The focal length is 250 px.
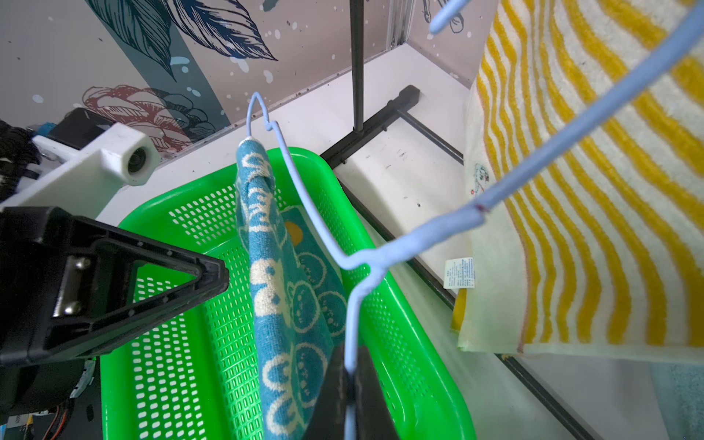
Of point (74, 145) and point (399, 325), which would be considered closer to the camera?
point (74, 145)

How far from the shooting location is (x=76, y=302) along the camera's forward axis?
123 millimetres

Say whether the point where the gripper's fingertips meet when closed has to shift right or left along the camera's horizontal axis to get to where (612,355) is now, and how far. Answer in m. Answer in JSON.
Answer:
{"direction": "right", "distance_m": 0.133}

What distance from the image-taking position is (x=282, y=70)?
1.739 ft

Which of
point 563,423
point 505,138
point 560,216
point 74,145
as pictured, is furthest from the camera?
point 563,423

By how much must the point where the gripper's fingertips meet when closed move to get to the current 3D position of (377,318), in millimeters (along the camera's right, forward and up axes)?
(32, 191, -59)

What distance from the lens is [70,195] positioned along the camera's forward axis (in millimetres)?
143

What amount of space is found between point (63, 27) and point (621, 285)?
0.614 m

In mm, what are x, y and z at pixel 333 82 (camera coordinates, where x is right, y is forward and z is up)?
(-34, 527, 269)

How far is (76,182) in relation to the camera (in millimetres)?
145

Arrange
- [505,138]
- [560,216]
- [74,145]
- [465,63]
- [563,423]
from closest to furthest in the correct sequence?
[74,145] < [560,216] < [505,138] < [563,423] < [465,63]

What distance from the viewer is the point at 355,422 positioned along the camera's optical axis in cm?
7.0

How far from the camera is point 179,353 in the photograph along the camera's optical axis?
27.8 centimetres

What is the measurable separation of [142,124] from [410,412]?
0.592 m

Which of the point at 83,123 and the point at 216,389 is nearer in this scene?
the point at 83,123

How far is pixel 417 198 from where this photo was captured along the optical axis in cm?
39.8

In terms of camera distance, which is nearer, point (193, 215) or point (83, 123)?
point (83, 123)

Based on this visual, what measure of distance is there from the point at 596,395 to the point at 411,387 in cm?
21.9

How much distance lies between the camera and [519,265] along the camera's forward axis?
224 mm

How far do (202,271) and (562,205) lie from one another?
24.6 centimetres

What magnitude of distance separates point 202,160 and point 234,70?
0.575 feet

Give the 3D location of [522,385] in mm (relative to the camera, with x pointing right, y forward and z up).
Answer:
(201, 287, -182)

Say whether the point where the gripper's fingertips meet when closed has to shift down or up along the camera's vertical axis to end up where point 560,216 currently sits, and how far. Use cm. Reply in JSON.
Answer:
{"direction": "up", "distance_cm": 5.1}

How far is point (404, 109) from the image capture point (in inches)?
18.71

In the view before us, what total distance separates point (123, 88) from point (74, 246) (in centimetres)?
40.7

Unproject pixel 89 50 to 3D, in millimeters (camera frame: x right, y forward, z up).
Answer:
(-366, 345, 218)

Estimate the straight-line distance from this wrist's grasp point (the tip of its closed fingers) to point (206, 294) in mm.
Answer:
110
